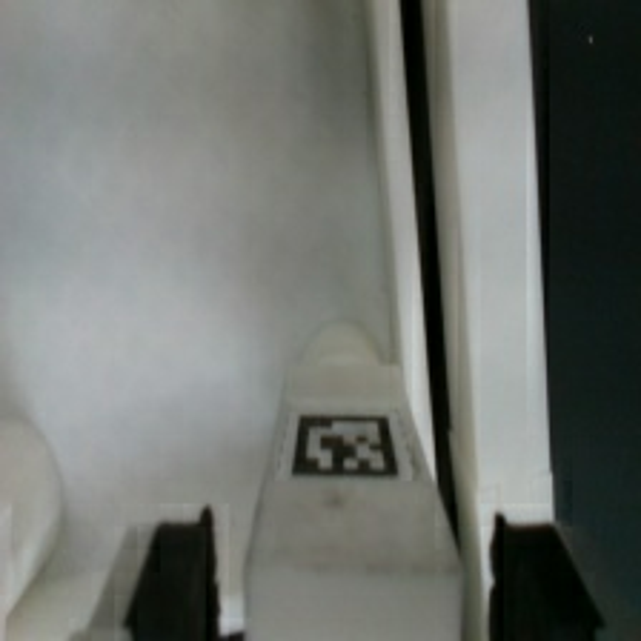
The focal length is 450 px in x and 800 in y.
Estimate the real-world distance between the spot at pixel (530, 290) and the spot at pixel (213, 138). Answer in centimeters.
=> Somewhere around 9.6 cm.
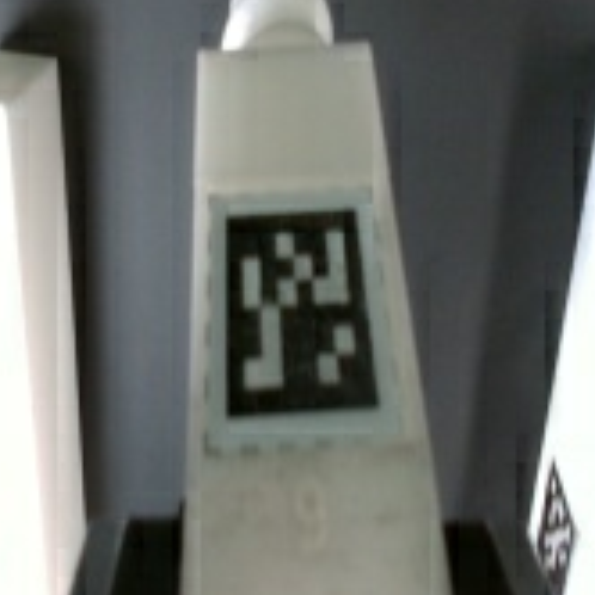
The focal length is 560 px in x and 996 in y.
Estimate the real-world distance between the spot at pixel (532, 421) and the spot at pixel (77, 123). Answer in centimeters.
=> Somewhere around 15.3 cm.
